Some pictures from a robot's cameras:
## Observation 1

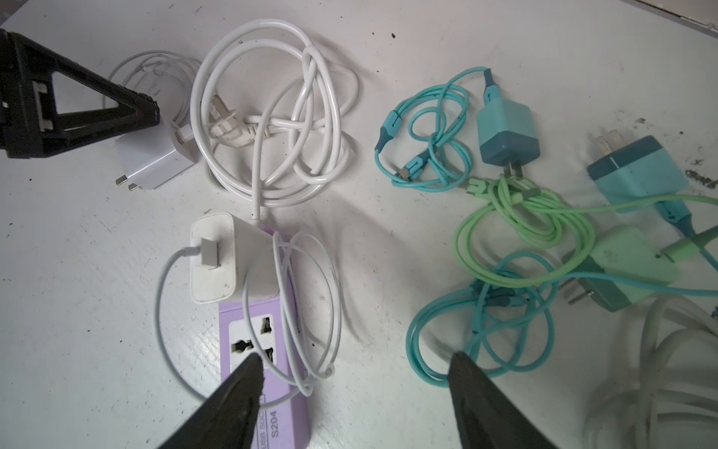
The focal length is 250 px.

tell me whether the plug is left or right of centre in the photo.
right
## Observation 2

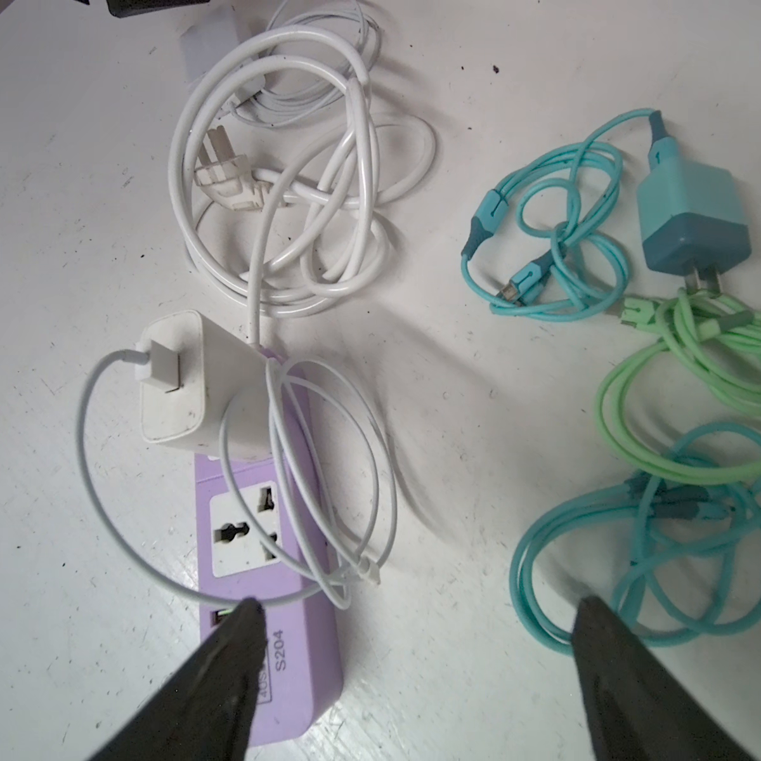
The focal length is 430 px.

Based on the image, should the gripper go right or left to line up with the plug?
right
